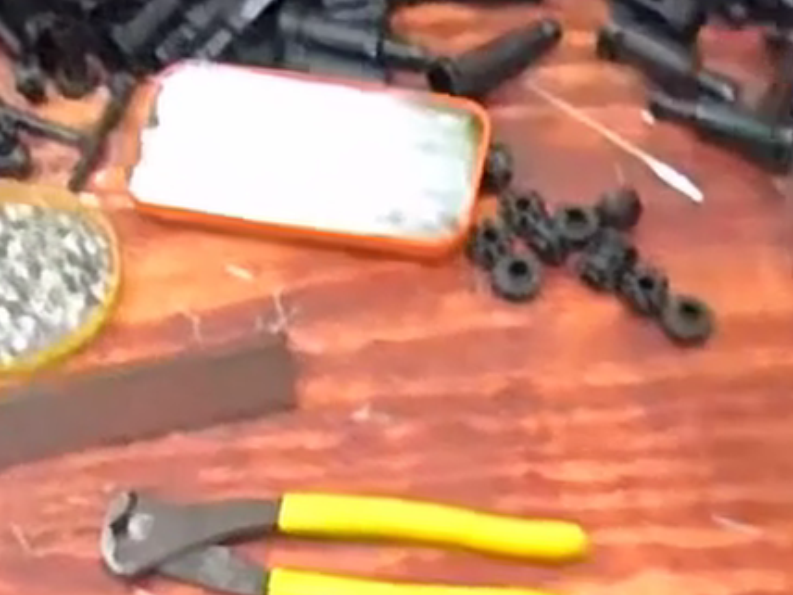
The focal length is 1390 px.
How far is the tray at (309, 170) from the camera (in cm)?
58.6
